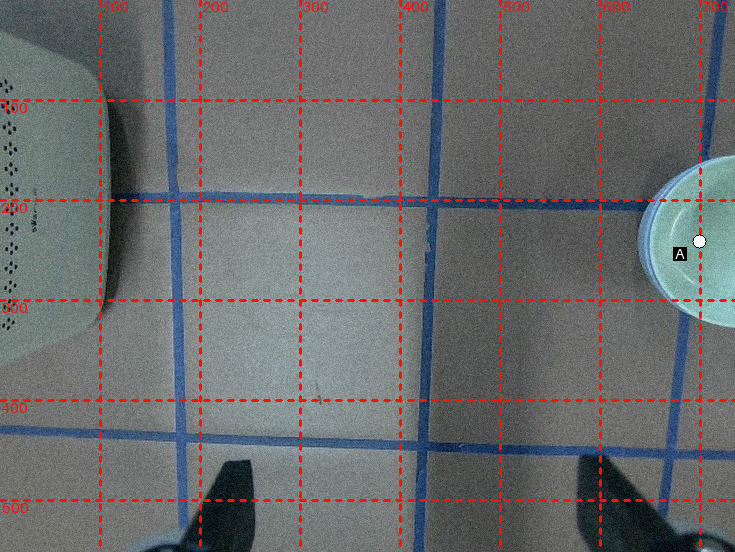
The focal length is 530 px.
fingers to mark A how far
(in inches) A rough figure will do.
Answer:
17 inches.
